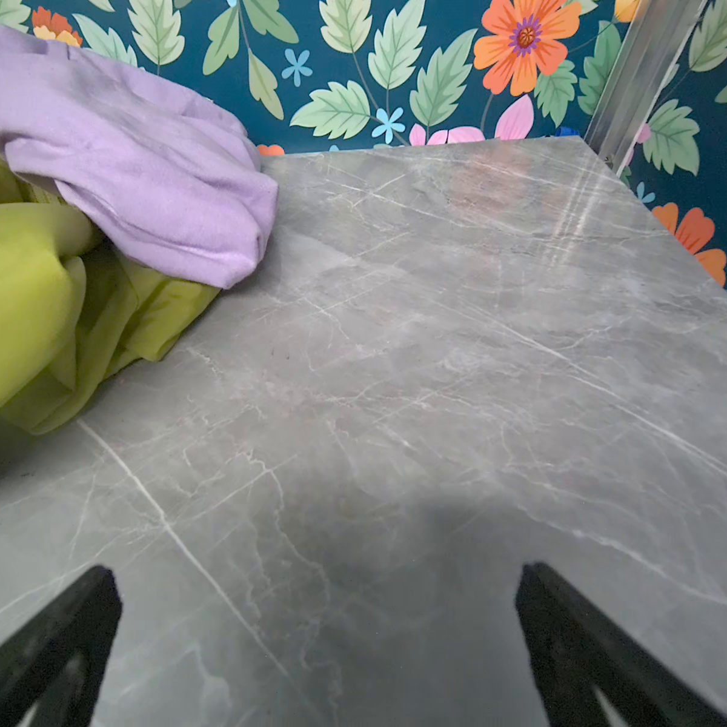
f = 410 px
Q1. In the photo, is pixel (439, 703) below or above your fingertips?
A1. Below.

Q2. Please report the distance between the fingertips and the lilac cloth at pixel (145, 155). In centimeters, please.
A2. About 19.6 centimeters.

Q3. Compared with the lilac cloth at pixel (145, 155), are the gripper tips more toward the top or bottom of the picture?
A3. Bottom.

